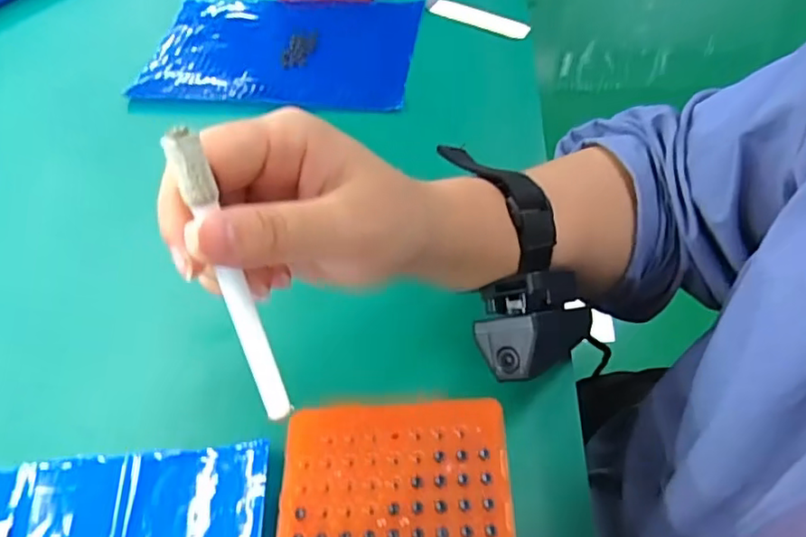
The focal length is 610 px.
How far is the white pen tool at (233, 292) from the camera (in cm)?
19.6
